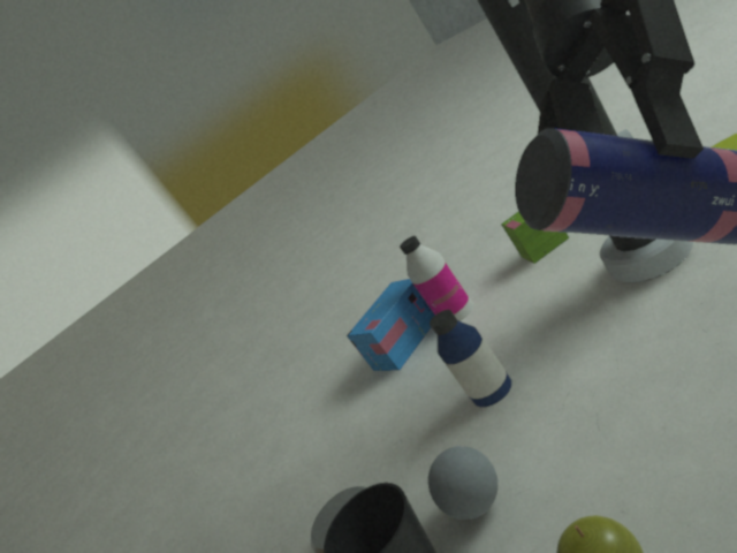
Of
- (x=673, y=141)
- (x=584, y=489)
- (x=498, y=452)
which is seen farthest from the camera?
(x=498, y=452)

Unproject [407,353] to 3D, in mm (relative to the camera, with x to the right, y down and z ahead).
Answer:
(59, 117, 905)

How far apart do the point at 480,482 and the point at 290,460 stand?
404 millimetres

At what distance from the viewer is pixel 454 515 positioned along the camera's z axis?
55.0cm

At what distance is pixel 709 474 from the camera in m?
0.464

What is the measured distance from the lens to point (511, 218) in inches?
36.44

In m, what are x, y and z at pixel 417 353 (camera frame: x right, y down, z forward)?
(0.075, 0.117, 0.905)

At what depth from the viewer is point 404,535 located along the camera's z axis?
19.96 inches

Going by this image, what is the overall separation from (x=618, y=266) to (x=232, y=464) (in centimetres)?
66.8

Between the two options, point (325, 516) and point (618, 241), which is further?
point (618, 241)

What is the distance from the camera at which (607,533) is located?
414 mm

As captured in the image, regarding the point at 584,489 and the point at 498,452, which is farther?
the point at 498,452

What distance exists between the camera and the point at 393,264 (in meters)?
1.294

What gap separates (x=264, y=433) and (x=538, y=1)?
2.621 ft

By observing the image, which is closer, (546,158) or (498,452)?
(546,158)

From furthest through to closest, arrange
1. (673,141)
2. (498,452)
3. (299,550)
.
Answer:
(299,550), (498,452), (673,141)

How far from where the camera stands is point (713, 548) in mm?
417

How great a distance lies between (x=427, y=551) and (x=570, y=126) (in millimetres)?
383

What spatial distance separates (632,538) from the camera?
417 millimetres

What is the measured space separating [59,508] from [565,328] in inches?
46.32

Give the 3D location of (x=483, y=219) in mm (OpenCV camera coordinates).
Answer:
(230, -114, 1191)

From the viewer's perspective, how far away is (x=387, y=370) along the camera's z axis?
0.914 metres

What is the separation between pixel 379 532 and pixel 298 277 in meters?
1.148
